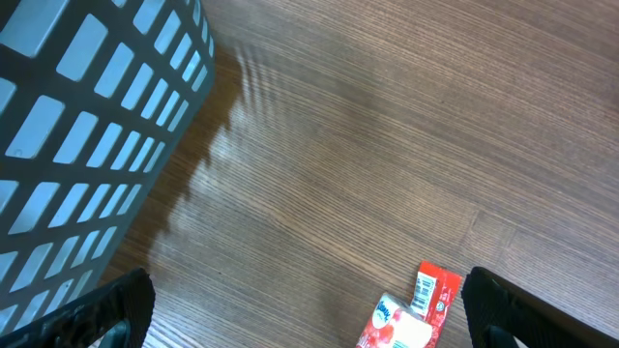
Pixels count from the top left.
Q1. The spot at pixel <557, 289> is how far from the camera?
A1. 27.4 cm

Q2. How far from the camera would you say the spot at pixel <468, 221> is?
A2. 28.1 cm

Q3. Let me know the depth of the spot at pixel <175, 141>.
A3. 27.2 cm

Q4. Estimate how far from the lens the spot at pixel <94, 221> is.
A4. 20.1 cm

Q5. Give the 3D distance separating the spot at pixel <468, 221> and the spot at pixel <490, 159>.
A5. 6.2 cm

Q6. The spot at pixel <175, 141> to the spot at pixel <463, 236>, how far?
A6. 26.8 cm

